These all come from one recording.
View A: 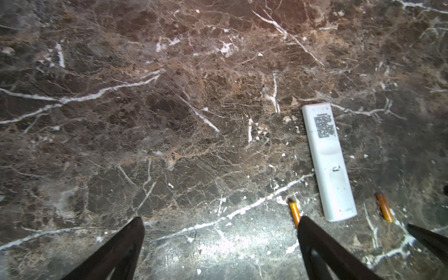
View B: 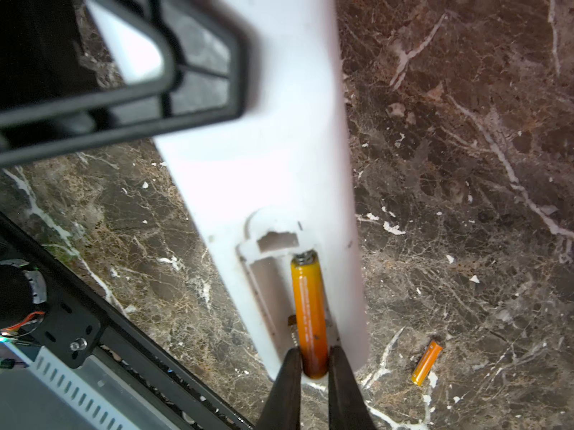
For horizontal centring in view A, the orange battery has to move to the left.
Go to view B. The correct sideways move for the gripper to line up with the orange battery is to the right.
